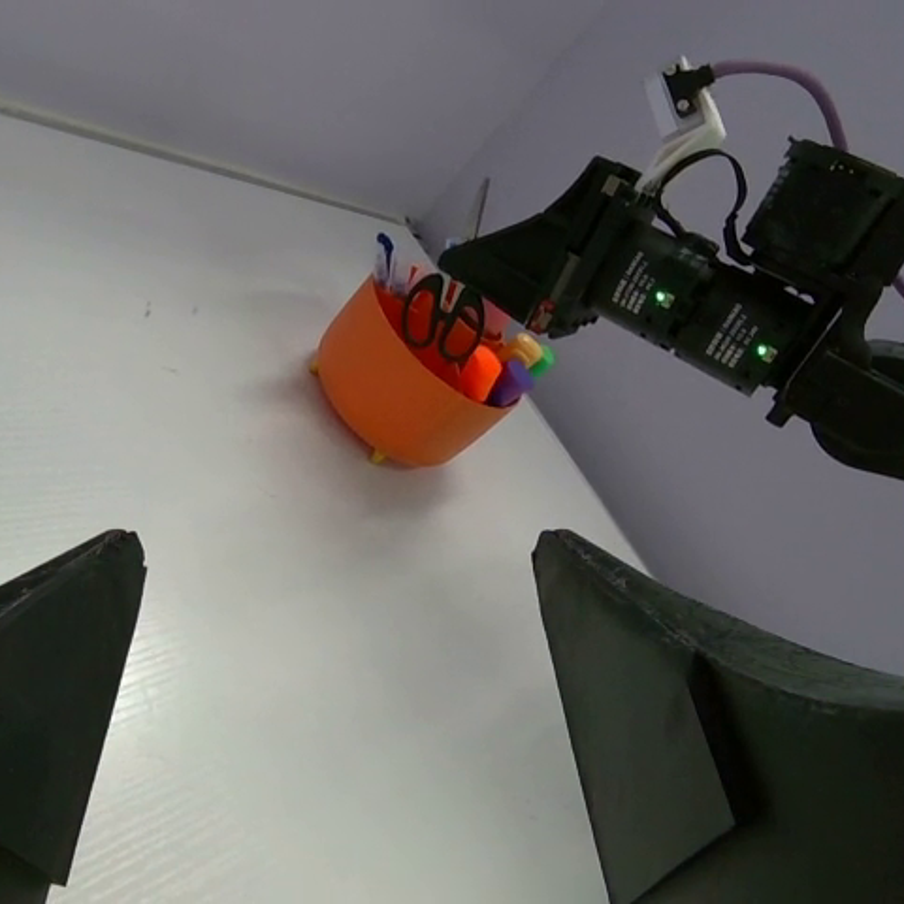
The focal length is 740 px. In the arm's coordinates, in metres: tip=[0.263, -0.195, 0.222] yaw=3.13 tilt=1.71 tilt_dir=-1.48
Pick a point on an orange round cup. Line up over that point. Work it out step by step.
Orange round cup: at (417, 422)
Spot straight below the gripper: (7, 867)
Offset right in the picture ≈ 0.160 m
Offset up in the picture ≈ 0.313 m
Picture right, in the arm's axes = (cos(yaw), sin(yaw)) = (cos(3.13), sin(3.13)) = (-1.000, 0.012)
Picture up, in the arm's axes = (-sin(yaw), cos(yaw)) = (-0.012, -1.000)
Move = offset right * picture right + offset up * picture up = 0.160 * (-1.000, 0.012) + 0.313 * (-0.012, -1.000) = (-0.164, -0.311) m
New position = tip + move = (0.263, -0.195) + (-0.164, -0.311) = (0.099, -0.506) m
Length of the move = sqrt((-0.164)^2 + (-0.311)^2) = 0.352 m
Lined up already (within 0.02 m)? 0.352 >= 0.02, so no
